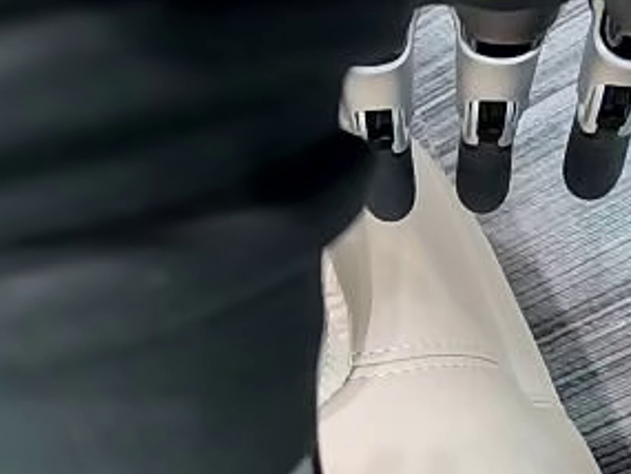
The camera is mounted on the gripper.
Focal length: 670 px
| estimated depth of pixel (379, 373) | 31 centimetres |
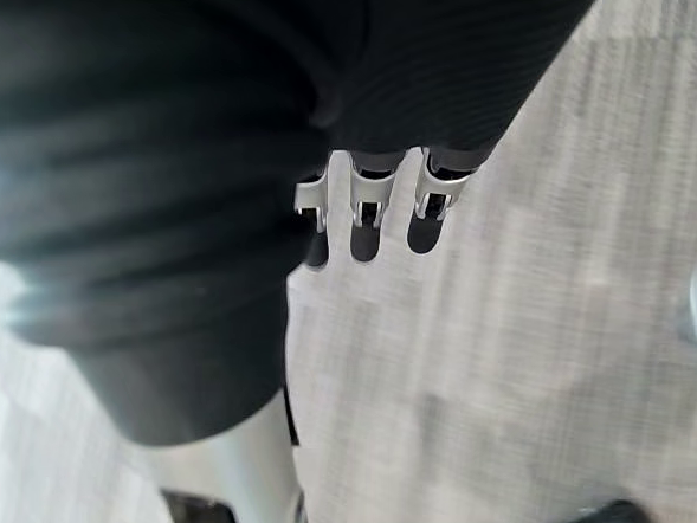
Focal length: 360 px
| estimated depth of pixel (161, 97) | 5 centimetres |
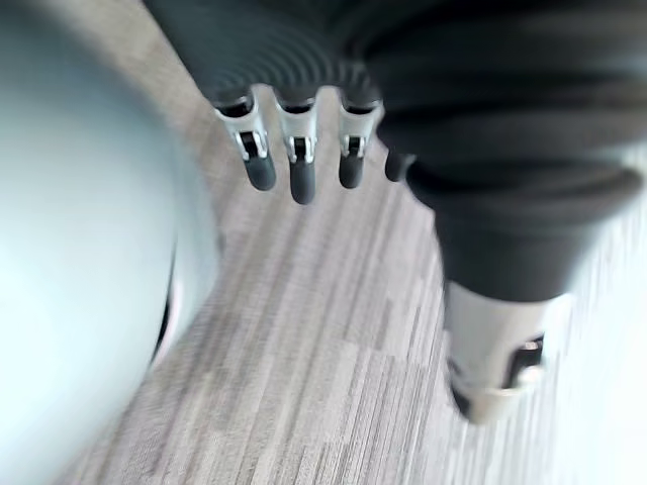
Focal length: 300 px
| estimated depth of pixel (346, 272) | 79 centimetres |
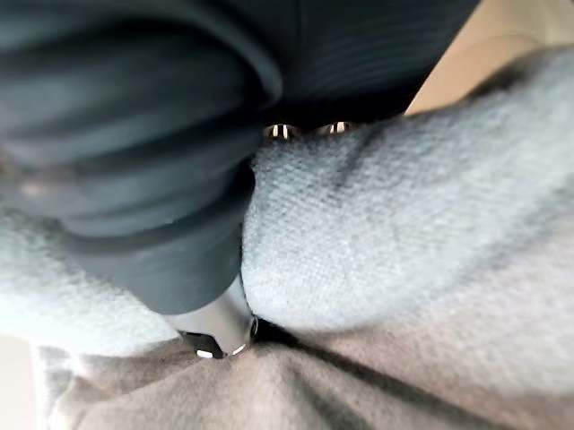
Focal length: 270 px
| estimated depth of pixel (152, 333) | 8 centimetres |
